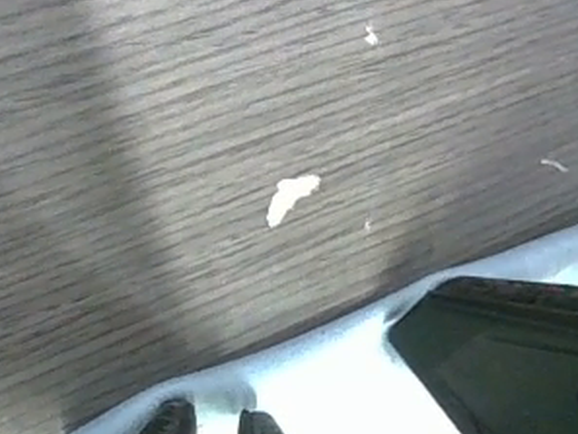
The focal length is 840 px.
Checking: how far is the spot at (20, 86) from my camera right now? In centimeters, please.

10.3 cm

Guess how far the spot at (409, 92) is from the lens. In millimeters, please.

142 mm

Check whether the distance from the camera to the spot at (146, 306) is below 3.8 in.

no

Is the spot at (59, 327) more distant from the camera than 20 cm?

no

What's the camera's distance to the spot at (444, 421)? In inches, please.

7.7 in

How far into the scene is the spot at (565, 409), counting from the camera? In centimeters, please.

14.0 cm

